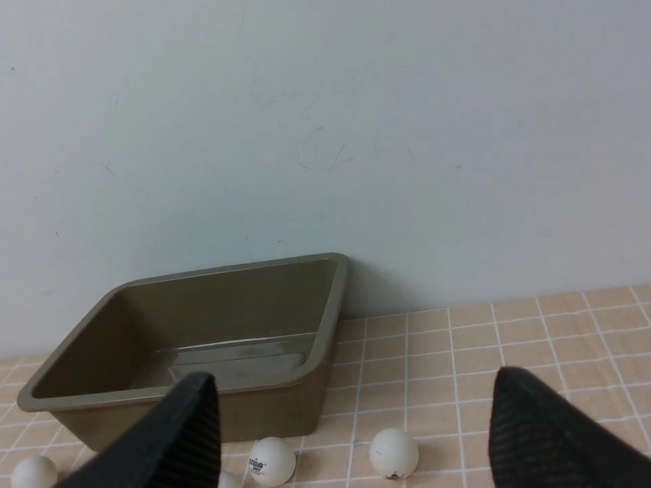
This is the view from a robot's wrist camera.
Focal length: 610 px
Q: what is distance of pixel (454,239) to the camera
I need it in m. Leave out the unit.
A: 0.671
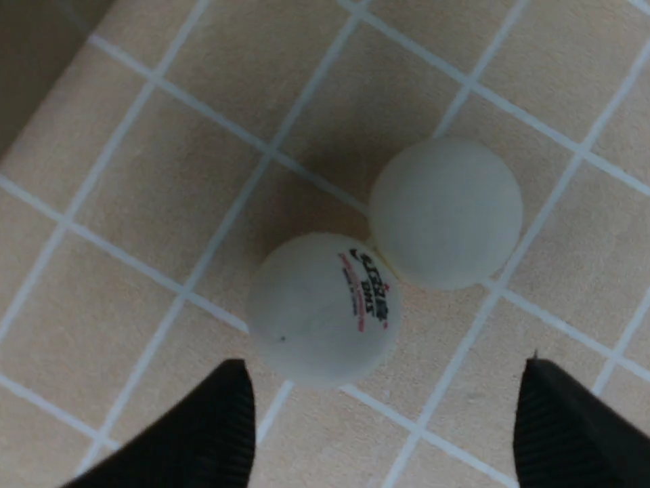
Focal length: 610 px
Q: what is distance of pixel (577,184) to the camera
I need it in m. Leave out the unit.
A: 0.178
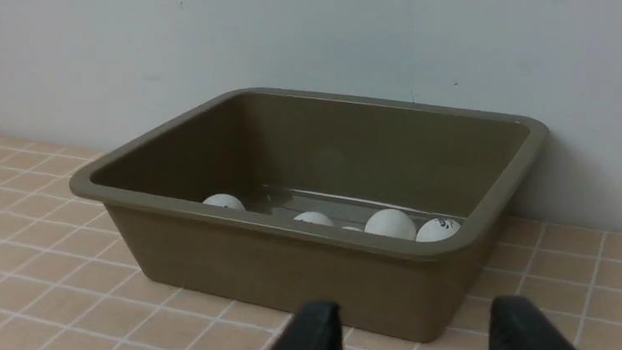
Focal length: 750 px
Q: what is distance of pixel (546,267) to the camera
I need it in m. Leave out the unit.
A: 0.551
